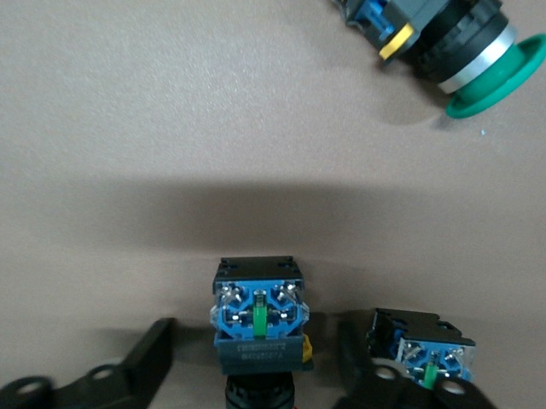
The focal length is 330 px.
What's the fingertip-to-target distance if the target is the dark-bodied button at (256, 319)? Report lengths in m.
0.048 m.
